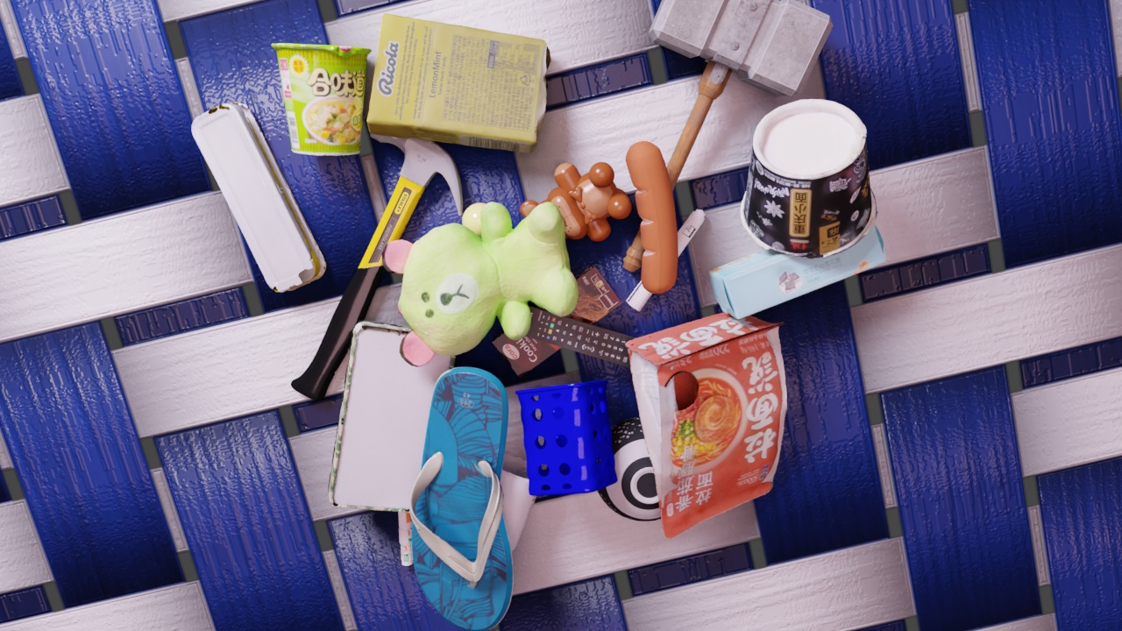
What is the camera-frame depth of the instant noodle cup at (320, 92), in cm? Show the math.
Opposite edges: (320, 44), (320, 156)
Physical span across the view ≈ 11.6 cm
Apparent span = 156 - 44 = 112 px
Focal length ≈ 800 px
Depth = focal length × physical span / apparent span = 800 × 11.6 / 112 = 82.9 cm
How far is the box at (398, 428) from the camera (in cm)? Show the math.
Opposite edges: (405, 328), (376, 510)
Physical span across the view ≈ 20.4 cm
Apparent span = √((405 - 376)² + (510 - 328)²) = 184 px
Depth = focal length × physical span / apparent span = 800 × 20.4 / 184 = 88.7 cm
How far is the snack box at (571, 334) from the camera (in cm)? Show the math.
Opposite edges: (515, 373), (617, 297)
Physical span across the view ≈ 14.3 cm
Apparent span = √((617 - 515)² + (373 - 297)²) = 127 px
Depth = focal length × physical span / apparent span = 800 × 14.3 / 127 = 90.1 cm
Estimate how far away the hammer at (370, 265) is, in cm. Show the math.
Opposite edges: (409, 137), (322, 398)
Physical span across the view ≈ 30.6 cm
Apparent span = √((409 - 322)² + (398 - 137)²) = 275 px
Depth = focal length × physical span / apparent span = 800 × 30.6 / 275 = 89.0 cm
